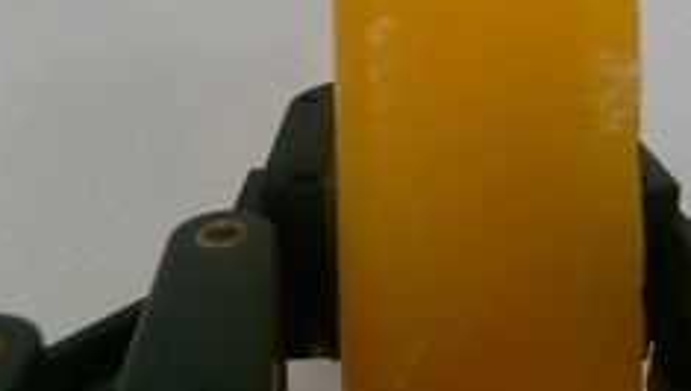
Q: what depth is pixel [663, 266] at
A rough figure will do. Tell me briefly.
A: 8 cm, roughly.
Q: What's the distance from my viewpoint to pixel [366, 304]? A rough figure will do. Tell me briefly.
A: 7 cm or so.
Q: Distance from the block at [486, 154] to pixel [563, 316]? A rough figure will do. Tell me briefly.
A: They're about 2 cm apart.
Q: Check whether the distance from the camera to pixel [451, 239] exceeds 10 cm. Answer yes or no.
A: no
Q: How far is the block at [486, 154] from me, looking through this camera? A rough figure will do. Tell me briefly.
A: Close to 7 cm.
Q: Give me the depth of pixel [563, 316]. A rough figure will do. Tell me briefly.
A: I'd say 7 cm.
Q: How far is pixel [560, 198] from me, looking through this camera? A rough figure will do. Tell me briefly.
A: Pixel [560, 198] sits about 7 cm away.
